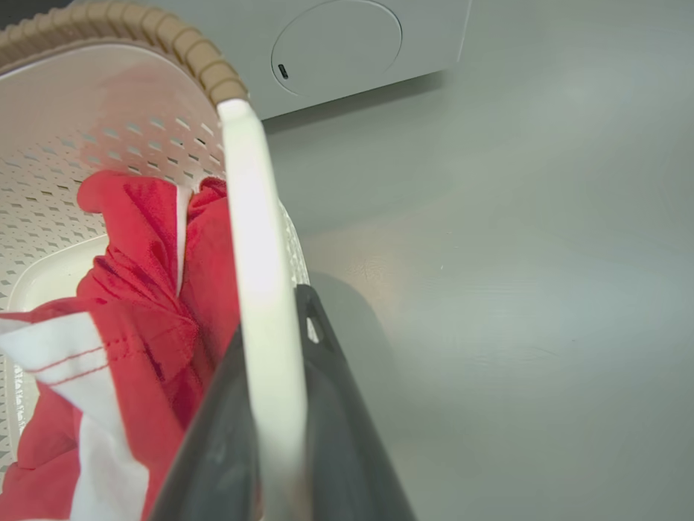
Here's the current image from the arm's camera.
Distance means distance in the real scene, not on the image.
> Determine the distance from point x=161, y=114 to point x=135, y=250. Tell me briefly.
Estimated: 2.3 inches.
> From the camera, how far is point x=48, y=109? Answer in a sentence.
It's 5.4 inches away.
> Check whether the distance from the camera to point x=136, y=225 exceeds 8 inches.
No.
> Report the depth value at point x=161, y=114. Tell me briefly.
Somewhere near 5.7 inches.
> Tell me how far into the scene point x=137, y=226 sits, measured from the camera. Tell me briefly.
Looks like 6.0 inches.
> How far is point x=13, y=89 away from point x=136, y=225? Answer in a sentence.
I get 2.6 inches.
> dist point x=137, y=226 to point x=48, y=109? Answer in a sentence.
My estimate is 2.3 inches.
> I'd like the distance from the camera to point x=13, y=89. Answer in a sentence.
The depth is 4.9 inches.
